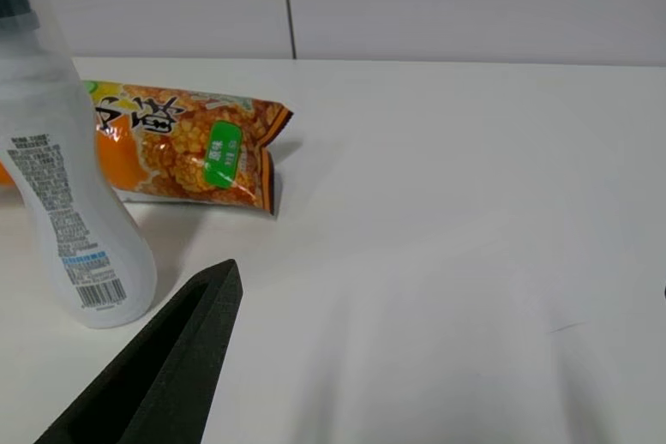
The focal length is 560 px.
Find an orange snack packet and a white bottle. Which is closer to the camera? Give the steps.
Orange snack packet: pixel (185, 147), depth ≈ 33.8 cm
White bottle: pixel (66, 195), depth ≈ 23.6 cm
Comparison: 23.6 < 33.8
Answer: white bottle
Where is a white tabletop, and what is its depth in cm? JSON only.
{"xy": [502, 188], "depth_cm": 39.5}
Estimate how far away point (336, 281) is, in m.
0.320
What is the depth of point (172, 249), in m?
0.339
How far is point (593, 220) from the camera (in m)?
0.368
